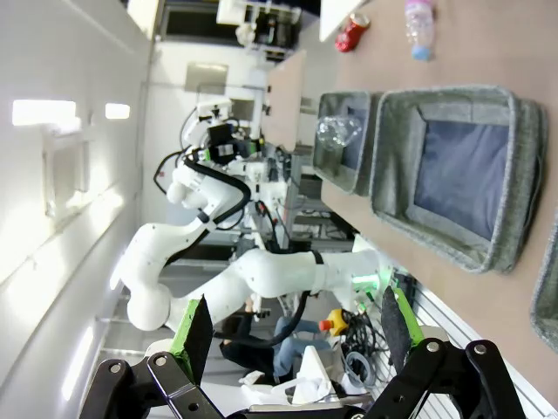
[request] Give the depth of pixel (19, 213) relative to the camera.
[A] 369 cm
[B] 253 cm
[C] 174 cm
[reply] [C]
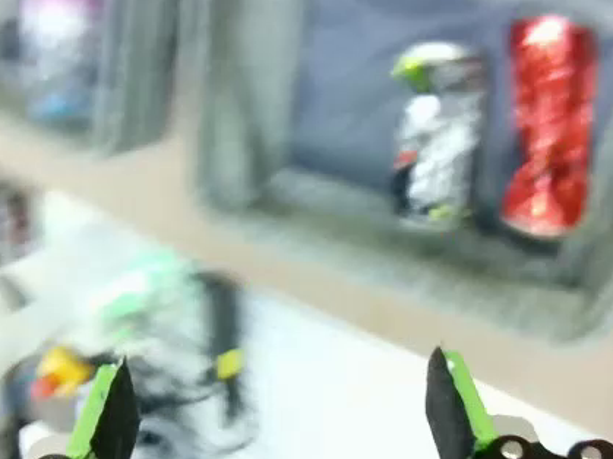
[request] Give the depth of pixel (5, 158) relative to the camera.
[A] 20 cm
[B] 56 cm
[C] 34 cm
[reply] [B]
